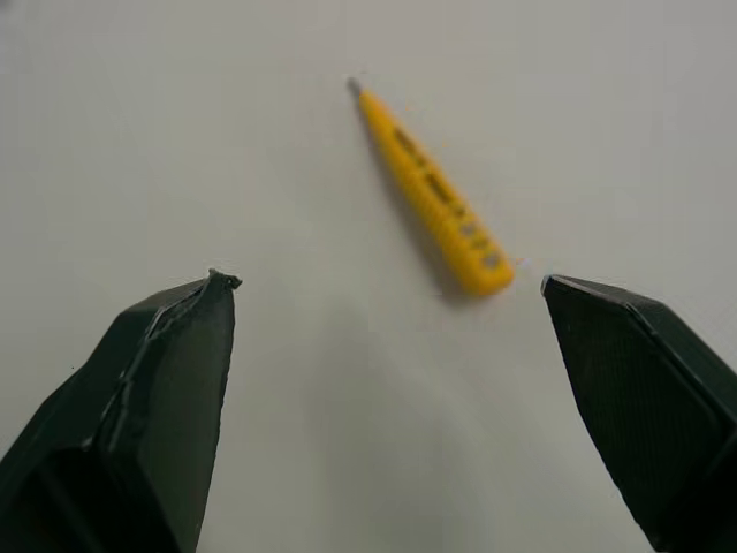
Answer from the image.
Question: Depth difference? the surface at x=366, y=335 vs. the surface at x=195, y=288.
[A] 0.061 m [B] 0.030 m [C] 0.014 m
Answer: [A]

